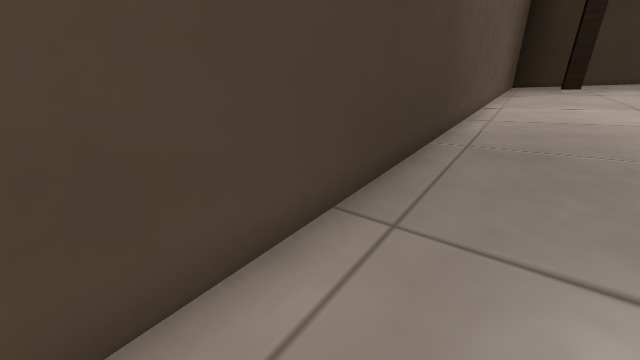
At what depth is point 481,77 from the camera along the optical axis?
2.459 feet

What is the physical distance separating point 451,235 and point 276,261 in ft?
0.421

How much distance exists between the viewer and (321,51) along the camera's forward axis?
0.179 meters

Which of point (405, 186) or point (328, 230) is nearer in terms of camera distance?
point (328, 230)

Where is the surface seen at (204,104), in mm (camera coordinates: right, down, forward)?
(-57, -38, 121)

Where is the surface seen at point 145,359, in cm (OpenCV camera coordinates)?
(-7.7, 7.9, 10.8)

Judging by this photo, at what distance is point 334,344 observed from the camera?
11.0 cm

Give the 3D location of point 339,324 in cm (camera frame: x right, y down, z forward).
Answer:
(0.9, 7.0, 11.9)

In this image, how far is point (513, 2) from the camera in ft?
3.327

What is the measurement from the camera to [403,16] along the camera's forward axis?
27.0cm

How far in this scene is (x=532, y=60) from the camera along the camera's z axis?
192.3cm

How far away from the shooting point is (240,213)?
151 millimetres

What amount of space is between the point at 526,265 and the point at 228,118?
0.642ft

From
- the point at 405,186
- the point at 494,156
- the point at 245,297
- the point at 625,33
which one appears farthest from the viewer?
the point at 625,33

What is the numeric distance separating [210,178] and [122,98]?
5.1 cm

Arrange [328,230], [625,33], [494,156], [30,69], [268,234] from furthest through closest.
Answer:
[625,33]
[494,156]
[328,230]
[268,234]
[30,69]

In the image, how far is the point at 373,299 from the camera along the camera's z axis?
131mm

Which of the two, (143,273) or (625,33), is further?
(625,33)

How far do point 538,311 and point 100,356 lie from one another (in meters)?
0.204

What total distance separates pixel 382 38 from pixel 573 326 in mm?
252

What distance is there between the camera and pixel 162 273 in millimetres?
121

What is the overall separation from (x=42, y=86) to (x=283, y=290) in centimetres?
13.2
